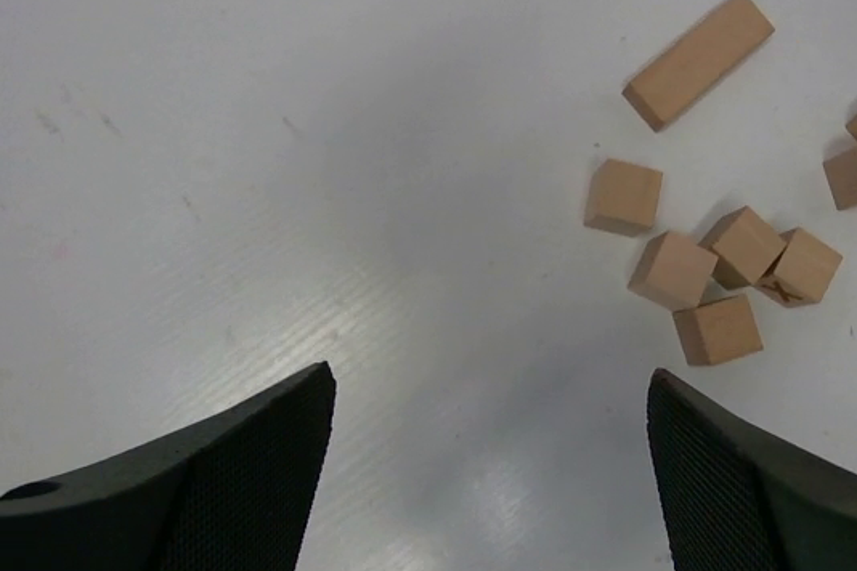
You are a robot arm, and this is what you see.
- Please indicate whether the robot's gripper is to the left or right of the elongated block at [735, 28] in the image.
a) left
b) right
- a)
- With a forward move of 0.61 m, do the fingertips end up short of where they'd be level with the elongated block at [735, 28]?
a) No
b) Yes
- a)
